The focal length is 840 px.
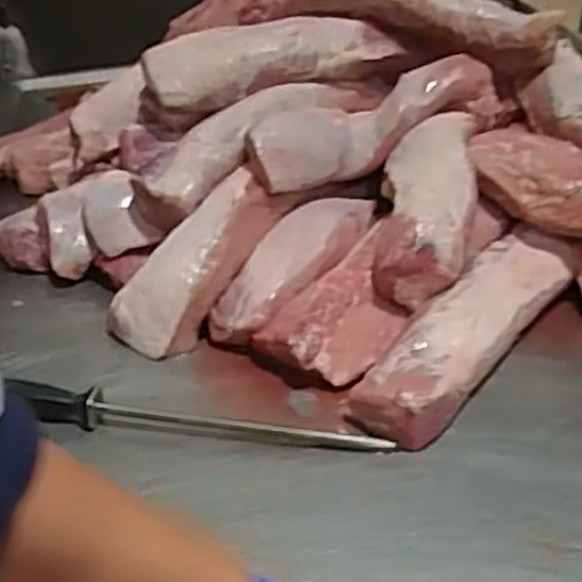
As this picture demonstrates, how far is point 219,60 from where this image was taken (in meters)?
1.126

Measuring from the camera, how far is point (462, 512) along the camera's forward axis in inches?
28.70

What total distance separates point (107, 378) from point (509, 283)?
461 mm

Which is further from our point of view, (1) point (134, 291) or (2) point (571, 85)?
(2) point (571, 85)

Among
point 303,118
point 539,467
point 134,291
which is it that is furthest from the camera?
point 303,118

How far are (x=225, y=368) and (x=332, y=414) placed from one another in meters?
0.154

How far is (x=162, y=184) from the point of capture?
1.034 metres

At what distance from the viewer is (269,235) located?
1025 millimetres

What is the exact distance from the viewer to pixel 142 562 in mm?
417

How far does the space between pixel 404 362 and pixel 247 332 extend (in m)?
0.187

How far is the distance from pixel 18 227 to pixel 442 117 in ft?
1.914

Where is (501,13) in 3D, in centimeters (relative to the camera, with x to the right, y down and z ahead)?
(27.6, -36.7, 114.4)

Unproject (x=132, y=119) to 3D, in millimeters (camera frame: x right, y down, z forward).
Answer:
(-233, -251, 1213)

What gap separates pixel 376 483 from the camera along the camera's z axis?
759mm

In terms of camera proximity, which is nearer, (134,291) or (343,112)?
(134,291)

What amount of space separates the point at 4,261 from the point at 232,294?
361mm

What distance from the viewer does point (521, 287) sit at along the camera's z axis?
964mm

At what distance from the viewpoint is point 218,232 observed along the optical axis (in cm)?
98.0

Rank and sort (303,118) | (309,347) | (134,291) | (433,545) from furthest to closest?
(303,118) > (134,291) > (309,347) > (433,545)

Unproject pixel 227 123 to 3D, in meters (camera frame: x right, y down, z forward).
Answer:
(-0.083, -0.216, 1.080)

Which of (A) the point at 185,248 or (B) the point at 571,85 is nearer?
(A) the point at 185,248

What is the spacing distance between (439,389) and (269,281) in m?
0.242

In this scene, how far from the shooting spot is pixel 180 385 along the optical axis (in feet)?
2.945
